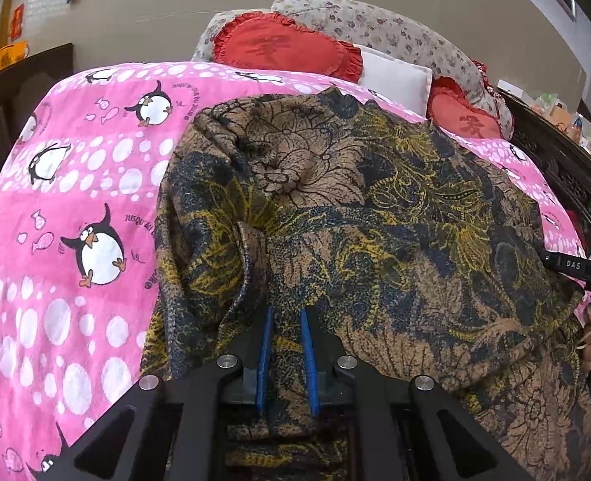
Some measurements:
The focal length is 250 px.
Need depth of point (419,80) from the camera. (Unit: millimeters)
630 millimeters

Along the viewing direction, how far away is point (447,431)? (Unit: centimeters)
4.6 centimeters

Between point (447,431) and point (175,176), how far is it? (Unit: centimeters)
16.0 centimeters

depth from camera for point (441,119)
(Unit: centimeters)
67.8 centimeters

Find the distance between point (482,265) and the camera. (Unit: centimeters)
15.1 centimeters

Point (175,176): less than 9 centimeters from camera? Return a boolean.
false

